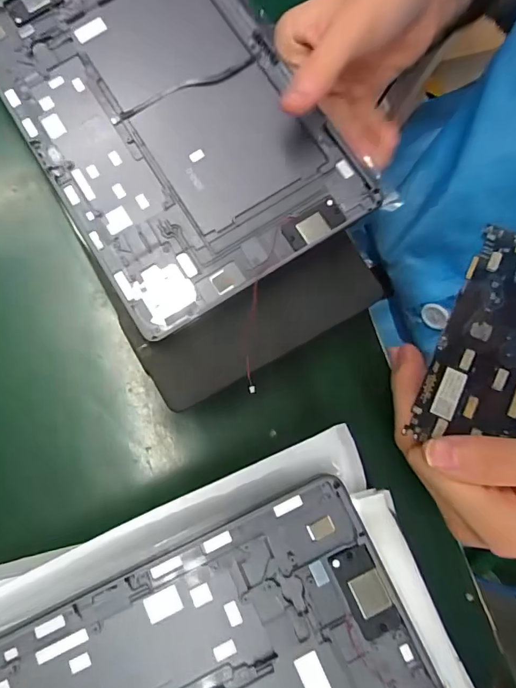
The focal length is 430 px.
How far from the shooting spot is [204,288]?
0.837ft

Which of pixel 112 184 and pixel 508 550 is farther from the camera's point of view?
pixel 112 184

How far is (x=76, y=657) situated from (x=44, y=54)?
1.129ft

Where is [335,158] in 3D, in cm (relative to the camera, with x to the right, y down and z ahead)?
(4.5, -11.8, 27.4)

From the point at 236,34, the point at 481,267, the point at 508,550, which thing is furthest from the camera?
the point at 236,34

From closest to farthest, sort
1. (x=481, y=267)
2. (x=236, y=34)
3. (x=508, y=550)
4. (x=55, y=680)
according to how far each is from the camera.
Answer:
(x=55, y=680) → (x=508, y=550) → (x=481, y=267) → (x=236, y=34)

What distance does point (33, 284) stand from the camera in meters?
0.259

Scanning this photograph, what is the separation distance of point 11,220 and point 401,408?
0.878 feet

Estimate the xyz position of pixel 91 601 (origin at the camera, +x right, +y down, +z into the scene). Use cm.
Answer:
(-7.5, 11.2, 18.3)

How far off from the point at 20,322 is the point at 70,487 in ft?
0.356

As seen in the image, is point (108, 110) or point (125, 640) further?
point (108, 110)

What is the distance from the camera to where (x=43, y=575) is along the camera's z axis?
0.612ft

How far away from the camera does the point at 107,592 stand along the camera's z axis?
0.185 m

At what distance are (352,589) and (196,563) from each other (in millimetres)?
71

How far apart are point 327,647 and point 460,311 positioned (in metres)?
0.174

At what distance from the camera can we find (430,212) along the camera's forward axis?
1.024ft

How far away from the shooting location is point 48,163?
247mm

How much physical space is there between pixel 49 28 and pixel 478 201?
30.1 centimetres

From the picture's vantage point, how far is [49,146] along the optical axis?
0.817ft

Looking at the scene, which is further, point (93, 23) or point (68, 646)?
point (93, 23)

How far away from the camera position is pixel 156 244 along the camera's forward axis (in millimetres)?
253

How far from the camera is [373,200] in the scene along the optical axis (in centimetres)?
27.1

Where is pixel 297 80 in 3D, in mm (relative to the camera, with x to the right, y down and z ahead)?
(19, -148, 237)
